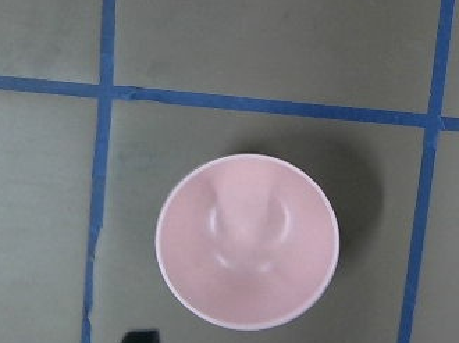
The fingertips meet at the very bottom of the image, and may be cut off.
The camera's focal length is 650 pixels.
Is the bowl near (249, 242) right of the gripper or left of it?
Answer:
I'd say left.
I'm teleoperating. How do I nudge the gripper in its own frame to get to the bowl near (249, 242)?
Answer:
Move 56 mm to the left, 72 mm down and 307 mm forward.
